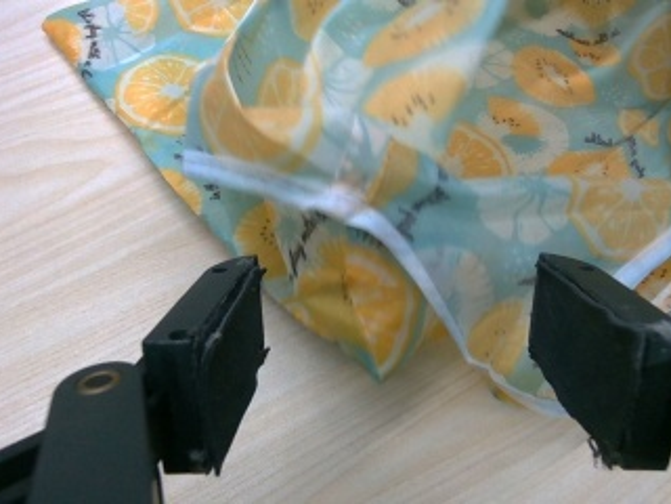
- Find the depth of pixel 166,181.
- ~20.4 centimetres
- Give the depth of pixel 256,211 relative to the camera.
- ~16.4 centimetres
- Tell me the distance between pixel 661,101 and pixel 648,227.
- ~9.6 centimetres
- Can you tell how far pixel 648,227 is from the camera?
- ~17.7 centimetres
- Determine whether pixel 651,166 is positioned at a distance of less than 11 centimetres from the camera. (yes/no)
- no
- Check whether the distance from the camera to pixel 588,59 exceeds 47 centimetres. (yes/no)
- no
